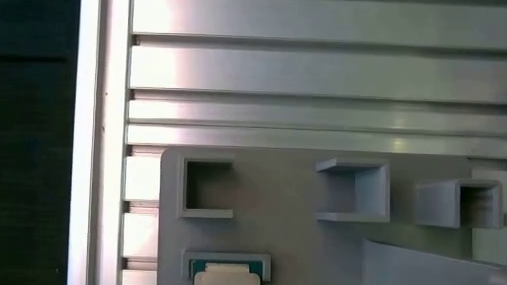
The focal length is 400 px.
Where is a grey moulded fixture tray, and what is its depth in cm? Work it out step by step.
Location: (358, 180)
Opposite edges: (352, 158), (352, 221)
Size in the image = 221 - 158 = 63 px
Real size ≈ 3.8 cm
Distance from the camera = focal length * real size / size in the image = 400 * 3.8 / 63 = 24.1 cm
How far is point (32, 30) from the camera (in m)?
1.13
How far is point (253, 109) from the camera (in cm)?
28.3
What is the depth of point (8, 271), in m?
1.10
